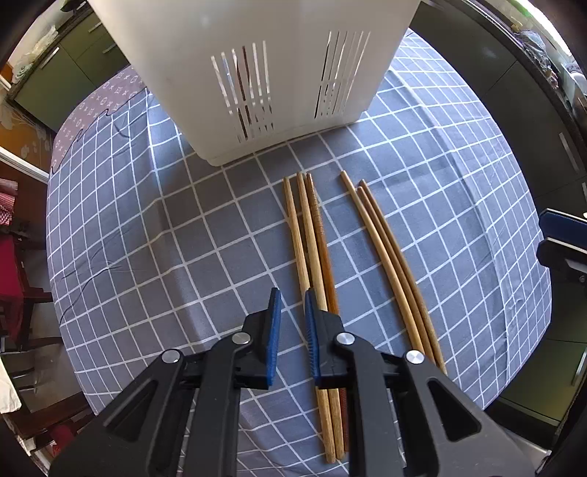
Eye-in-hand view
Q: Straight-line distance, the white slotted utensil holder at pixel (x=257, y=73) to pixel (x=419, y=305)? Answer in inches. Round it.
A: 7 inches
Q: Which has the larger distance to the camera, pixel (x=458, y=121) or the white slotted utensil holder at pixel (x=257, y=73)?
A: Pixel (x=458, y=121)
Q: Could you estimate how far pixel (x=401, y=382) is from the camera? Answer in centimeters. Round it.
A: 6 centimeters
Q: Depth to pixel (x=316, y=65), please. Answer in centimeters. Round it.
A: 9 centimeters
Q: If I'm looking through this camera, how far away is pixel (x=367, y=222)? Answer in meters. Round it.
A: 0.15 meters
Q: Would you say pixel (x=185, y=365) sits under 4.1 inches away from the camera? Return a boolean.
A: True
